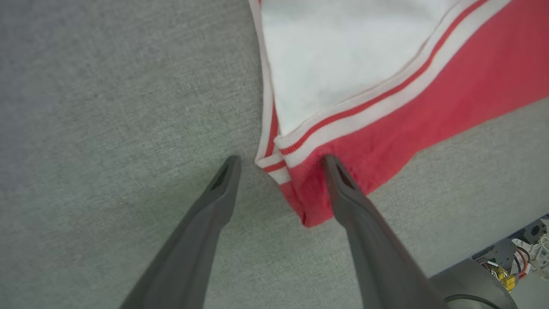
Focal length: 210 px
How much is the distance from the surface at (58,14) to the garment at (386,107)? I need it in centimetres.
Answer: 15.5 cm
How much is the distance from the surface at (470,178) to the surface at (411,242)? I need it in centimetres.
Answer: 5.8 cm
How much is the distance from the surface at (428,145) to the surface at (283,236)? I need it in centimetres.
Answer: 9.9 cm
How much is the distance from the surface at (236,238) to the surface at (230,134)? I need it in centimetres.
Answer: 6.2 cm
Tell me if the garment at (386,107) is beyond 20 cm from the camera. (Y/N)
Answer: N.
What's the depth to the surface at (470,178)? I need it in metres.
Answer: It's roughly 0.132 m from the lens.
